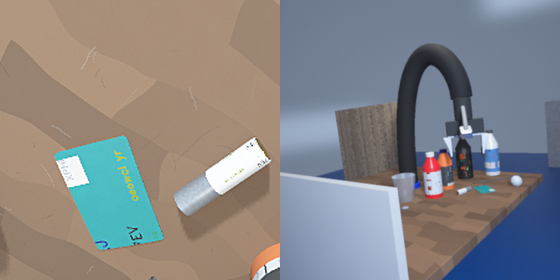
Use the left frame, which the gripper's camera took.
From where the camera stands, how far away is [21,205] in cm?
28.0

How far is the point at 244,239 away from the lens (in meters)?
0.263

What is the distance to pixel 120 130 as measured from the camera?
243 millimetres

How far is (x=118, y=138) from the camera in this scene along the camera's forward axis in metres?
0.244

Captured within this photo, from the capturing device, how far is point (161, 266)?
285mm

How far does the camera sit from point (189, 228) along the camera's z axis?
26.6 cm

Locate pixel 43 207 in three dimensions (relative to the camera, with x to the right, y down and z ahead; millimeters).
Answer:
(-73, 50, 278)

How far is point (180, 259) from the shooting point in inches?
10.99

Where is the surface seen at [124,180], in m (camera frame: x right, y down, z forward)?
(-0.011, 0.027, 0.256)

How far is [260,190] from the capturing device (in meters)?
0.245

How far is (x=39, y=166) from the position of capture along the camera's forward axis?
0.864ft
